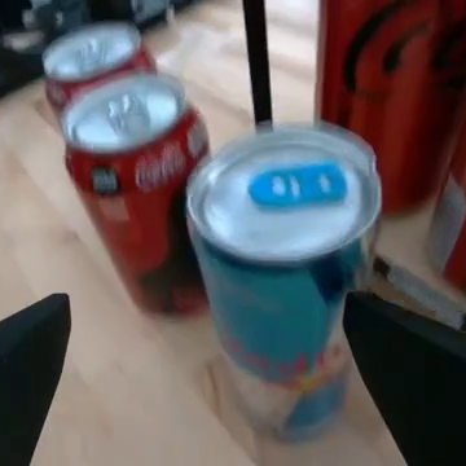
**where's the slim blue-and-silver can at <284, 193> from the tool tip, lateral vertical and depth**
Right 1.8 cm; up 2.8 cm; forward 1.1 cm

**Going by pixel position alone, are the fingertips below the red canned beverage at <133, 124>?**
Yes

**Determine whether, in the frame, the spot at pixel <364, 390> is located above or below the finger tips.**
Below

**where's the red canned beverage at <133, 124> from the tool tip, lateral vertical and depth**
Left 2.6 cm; up 3.8 cm; forward 7.8 cm

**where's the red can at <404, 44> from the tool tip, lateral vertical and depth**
Right 7.1 cm; up 6.7 cm; forward 6.5 cm

